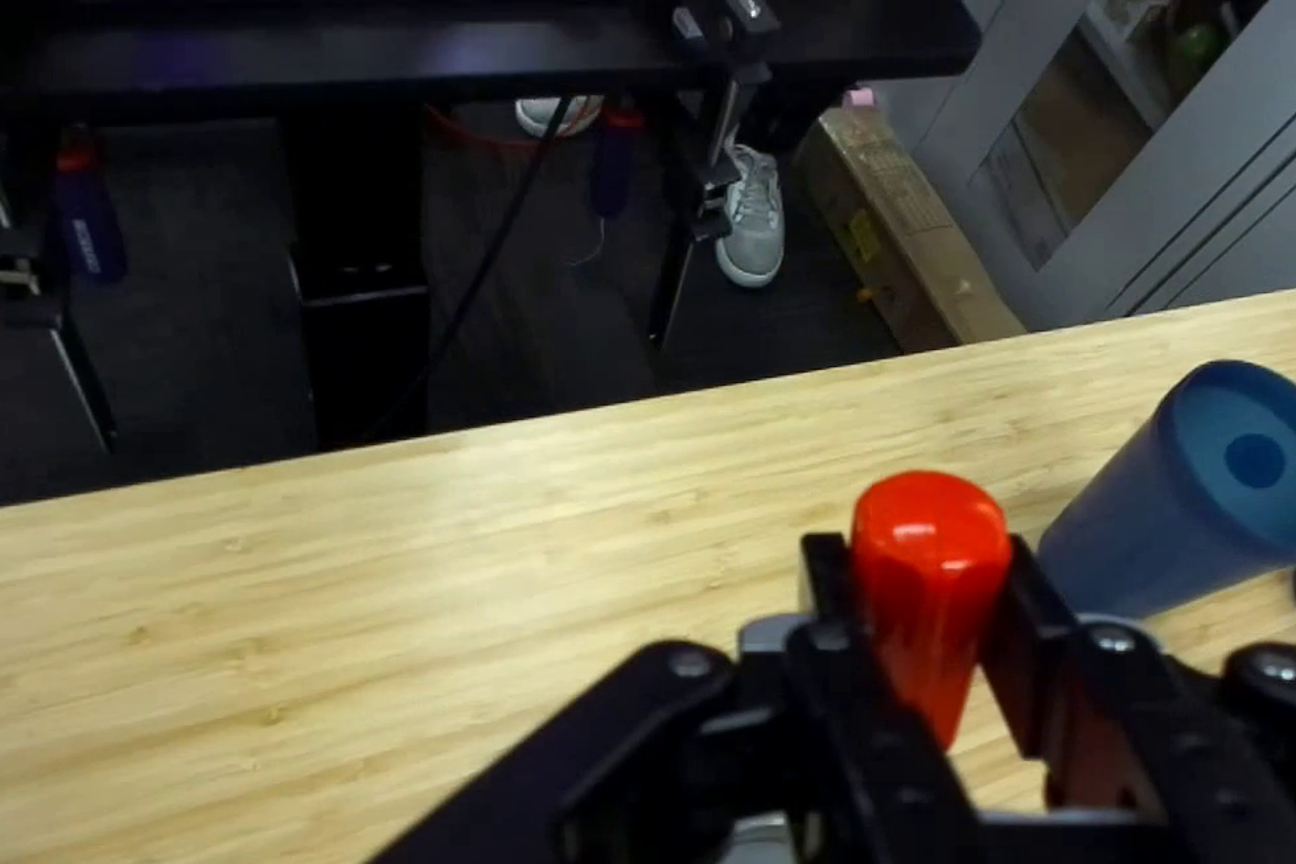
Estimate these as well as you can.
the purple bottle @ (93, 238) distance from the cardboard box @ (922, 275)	48.9 inches
